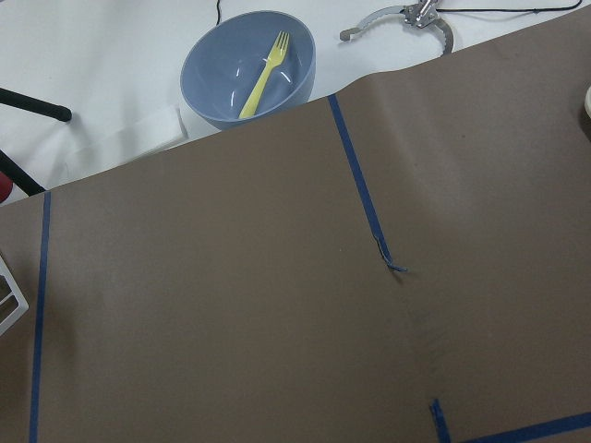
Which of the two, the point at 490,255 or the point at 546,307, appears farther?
the point at 490,255

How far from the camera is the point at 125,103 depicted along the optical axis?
755 mm

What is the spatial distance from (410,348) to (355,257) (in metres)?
0.10

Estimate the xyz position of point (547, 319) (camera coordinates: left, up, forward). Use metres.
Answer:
(-0.219, -0.084, 0.374)

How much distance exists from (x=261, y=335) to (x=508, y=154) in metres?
0.31

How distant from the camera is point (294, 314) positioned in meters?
0.43

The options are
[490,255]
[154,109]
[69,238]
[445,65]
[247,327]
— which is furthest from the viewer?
[154,109]

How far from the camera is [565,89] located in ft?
1.49

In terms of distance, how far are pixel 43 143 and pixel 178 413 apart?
1.916ft

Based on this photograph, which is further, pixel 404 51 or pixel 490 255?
pixel 404 51

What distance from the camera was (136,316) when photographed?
18.53 inches

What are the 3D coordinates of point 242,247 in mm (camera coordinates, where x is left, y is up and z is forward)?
(59, -26, 473)

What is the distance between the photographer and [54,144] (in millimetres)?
756

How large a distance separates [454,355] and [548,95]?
29.5cm

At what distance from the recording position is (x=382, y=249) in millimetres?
434

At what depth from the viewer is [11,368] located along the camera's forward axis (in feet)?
1.58

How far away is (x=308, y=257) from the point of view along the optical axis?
44.9 centimetres

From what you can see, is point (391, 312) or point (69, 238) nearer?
point (391, 312)

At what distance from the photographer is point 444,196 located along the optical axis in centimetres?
44.1

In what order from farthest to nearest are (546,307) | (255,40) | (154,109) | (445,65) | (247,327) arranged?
1. (154,109)
2. (255,40)
3. (445,65)
4. (247,327)
5. (546,307)

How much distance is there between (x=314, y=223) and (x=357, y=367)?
0.15 metres

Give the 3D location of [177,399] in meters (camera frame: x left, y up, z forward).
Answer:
(0.117, -0.173, 0.424)

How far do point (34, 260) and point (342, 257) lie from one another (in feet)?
1.26
